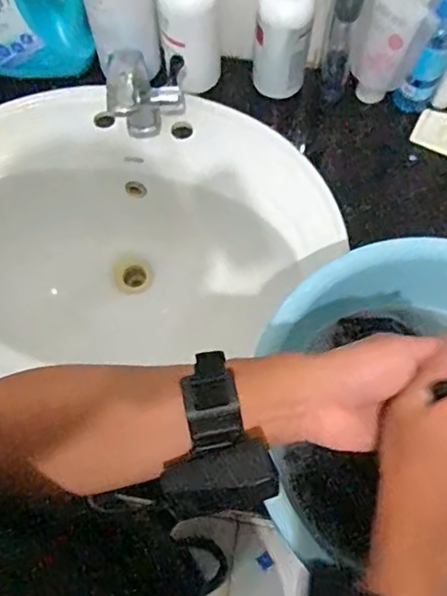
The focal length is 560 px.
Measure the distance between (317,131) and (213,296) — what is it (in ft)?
0.882

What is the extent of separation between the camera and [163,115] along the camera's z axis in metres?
0.704

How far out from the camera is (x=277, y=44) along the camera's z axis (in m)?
0.679

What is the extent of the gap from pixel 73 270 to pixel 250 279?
0.794 ft

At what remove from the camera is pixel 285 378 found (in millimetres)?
368

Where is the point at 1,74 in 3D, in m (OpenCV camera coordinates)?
(-0.293, -0.294, 0.750)

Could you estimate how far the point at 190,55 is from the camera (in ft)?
2.254

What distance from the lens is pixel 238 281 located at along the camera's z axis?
0.750 meters

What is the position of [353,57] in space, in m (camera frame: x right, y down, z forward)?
(0.161, -0.298, 0.704)

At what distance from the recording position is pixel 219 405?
362mm

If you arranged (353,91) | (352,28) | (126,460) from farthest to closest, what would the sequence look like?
(353,91)
(352,28)
(126,460)

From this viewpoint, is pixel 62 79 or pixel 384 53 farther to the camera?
pixel 62 79

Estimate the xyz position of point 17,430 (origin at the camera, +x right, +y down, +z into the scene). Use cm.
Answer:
(-12.6, 8.1, 34.2)

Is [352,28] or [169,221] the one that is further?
[169,221]

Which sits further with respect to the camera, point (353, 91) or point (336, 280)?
point (353, 91)

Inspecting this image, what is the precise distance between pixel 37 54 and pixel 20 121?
0.091m

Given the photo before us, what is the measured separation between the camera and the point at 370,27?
0.656 meters

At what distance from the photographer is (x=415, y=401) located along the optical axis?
13.63 inches

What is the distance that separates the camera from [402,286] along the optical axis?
0.578m

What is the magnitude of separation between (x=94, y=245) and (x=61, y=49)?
25.2 cm

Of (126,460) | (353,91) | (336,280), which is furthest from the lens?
(353,91)

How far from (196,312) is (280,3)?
394 mm

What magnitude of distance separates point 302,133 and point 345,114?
0.208 ft
